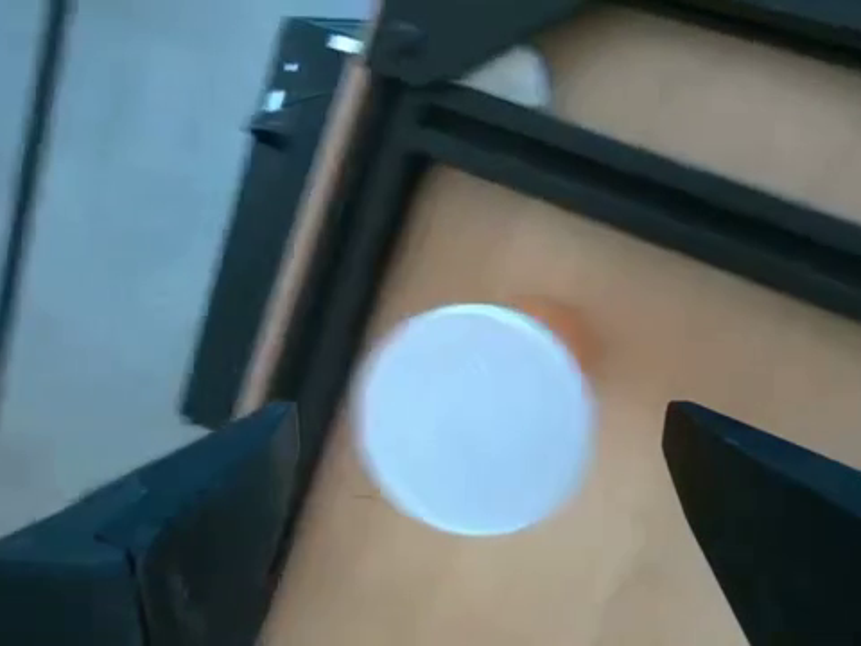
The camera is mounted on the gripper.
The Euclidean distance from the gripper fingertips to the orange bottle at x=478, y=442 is 0.5cm.
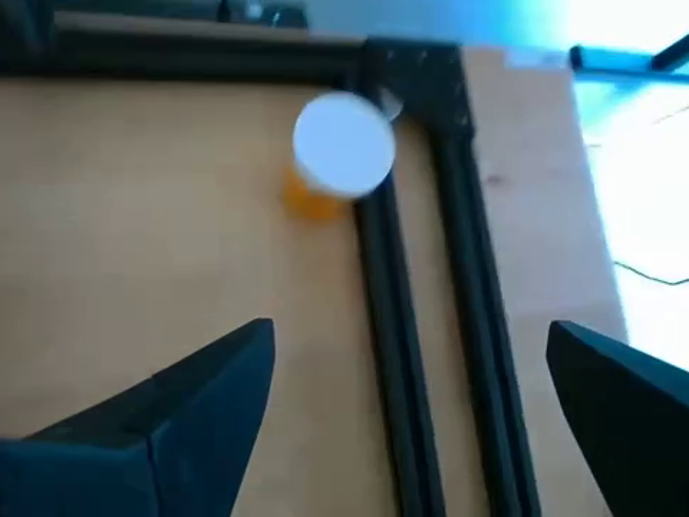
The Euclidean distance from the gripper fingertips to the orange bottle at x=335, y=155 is 11.1cm.
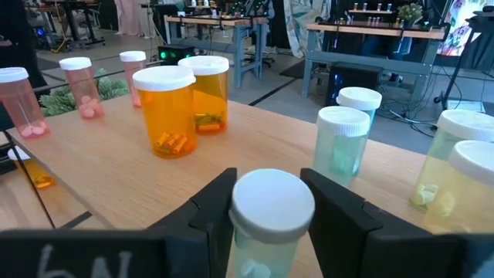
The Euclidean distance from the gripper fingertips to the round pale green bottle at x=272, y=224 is 3.4cm.
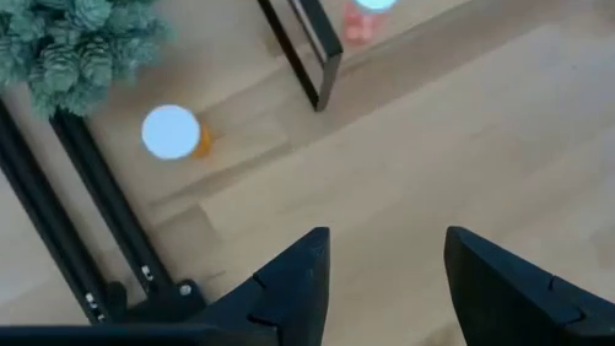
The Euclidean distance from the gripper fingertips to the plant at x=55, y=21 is 28.2cm.
